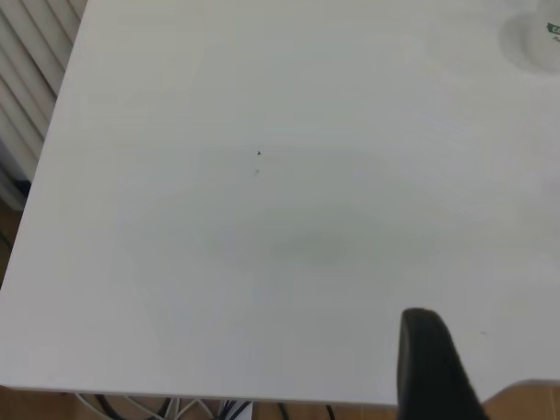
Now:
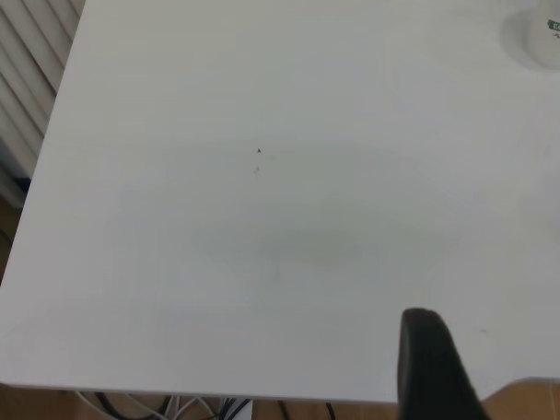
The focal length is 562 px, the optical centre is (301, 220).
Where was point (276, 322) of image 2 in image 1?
[276, 325]
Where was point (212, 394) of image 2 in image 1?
[212, 396]
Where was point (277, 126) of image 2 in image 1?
[277, 129]
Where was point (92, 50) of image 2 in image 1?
[92, 53]
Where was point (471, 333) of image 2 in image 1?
[470, 336]
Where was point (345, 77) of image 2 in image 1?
[345, 80]
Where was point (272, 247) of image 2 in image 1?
[271, 249]
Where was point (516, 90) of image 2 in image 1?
[515, 93]
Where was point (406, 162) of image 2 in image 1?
[406, 165]
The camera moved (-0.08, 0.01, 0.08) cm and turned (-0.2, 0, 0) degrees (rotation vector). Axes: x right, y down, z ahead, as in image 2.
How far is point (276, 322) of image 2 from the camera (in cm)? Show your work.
In image 1: (276, 325)
Lens distortion: small
Without the rotation = (276, 325) rotated by (0.2, 0, 0) degrees = (276, 323)
Disparity in y = 323 - 322 = 1 px, too small to triangulate
Estimated depth ≈ 48.4 cm
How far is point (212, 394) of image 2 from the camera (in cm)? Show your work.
In image 1: (212, 396)
Lens distortion: small
Without the rotation = (212, 396) rotated by (0.2, 0, 0) degrees = (212, 394)
Disparity in x = 212 - 212 = 0 px, too small to triangulate
Estimated depth ≈ 46.2 cm
